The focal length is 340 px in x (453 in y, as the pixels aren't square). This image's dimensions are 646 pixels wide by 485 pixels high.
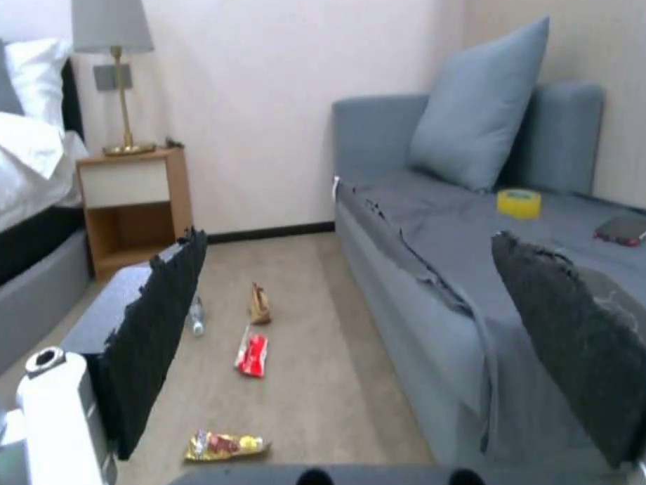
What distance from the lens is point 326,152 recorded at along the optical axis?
1.980m

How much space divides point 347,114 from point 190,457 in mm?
1420

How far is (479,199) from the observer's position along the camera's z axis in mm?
1175

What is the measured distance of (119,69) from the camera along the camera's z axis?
1.601 meters

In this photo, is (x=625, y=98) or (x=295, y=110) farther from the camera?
(x=295, y=110)

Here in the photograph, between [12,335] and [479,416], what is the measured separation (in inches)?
54.65

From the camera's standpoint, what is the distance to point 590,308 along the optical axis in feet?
0.252

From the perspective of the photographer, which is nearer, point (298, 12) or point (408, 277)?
point (408, 277)

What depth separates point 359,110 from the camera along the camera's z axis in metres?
1.801

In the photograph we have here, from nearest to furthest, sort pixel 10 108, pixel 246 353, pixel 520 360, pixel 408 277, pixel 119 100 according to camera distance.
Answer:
pixel 520 360, pixel 408 277, pixel 246 353, pixel 10 108, pixel 119 100

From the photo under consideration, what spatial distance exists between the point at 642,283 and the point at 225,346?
1077mm

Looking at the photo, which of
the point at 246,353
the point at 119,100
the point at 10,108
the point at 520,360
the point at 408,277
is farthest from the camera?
the point at 119,100

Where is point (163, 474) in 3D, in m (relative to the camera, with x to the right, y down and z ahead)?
(-0.356, 0.387, 0.751)

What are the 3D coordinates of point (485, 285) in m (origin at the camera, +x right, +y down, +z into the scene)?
(0.312, 0.062, 0.656)

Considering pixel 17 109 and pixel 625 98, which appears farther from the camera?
pixel 17 109

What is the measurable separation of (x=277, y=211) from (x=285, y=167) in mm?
197

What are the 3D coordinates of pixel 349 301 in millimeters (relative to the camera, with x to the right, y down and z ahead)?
(104, 177, 1360)

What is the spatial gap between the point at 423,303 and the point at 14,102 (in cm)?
168.4

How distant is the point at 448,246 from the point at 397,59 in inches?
53.09

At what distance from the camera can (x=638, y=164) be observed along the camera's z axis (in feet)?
3.445

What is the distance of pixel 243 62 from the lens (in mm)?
1822

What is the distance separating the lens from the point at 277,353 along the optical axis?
3.619 ft

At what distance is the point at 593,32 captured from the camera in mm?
1188
